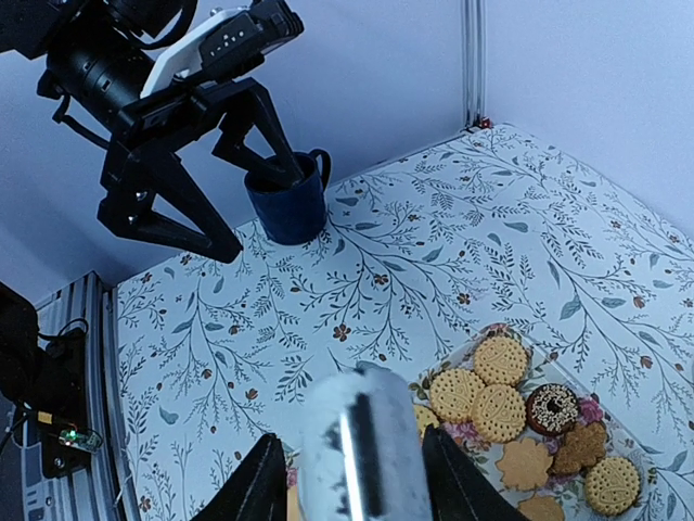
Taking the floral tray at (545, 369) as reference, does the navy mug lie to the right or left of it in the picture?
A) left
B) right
A
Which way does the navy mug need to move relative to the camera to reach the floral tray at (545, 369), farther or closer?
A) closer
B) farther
A
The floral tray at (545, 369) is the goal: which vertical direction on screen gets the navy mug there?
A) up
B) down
B
